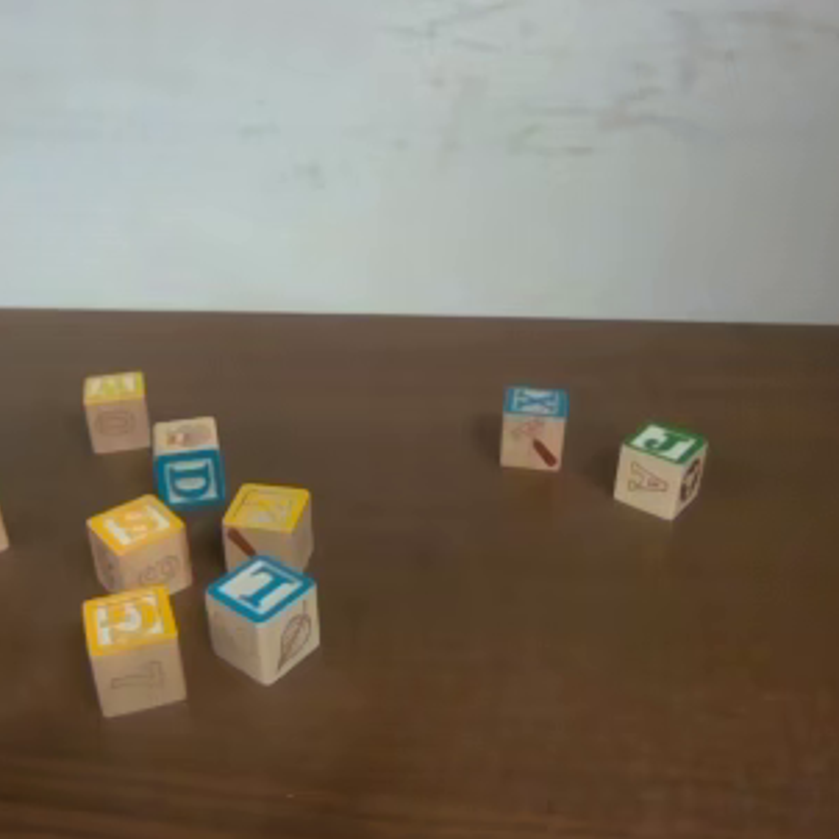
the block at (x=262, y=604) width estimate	0.045 m
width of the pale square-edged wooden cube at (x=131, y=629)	0.030 m
